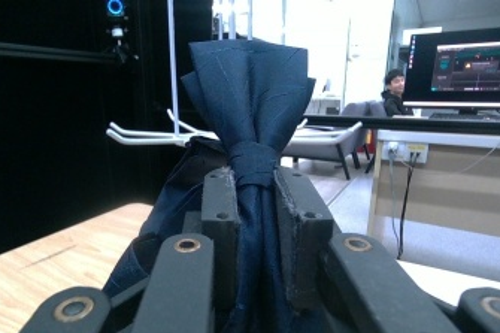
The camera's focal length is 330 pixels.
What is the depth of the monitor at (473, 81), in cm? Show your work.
Physical size ≈ 35.6 cm
Edges: (473, 30), (473, 111)
Size in the image = 111 − 30 = 81 px
Distance from the camera = focal length × physical size ÷ size in the image = 330 × 35.6 ÷ 81 = 145.0 cm
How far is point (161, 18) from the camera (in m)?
1.439
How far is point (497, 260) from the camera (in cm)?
149.0
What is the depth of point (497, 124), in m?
0.879
